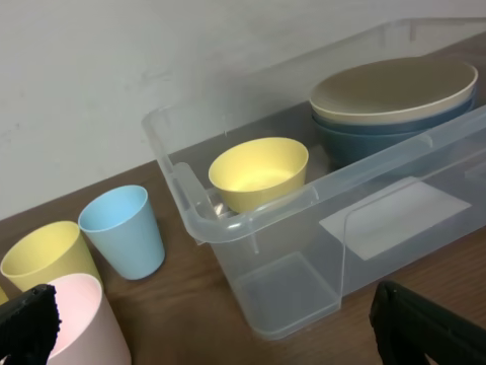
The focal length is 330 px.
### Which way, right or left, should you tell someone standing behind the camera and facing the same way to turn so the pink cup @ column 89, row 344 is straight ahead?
Left.

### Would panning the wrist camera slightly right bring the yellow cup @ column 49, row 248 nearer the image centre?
No.

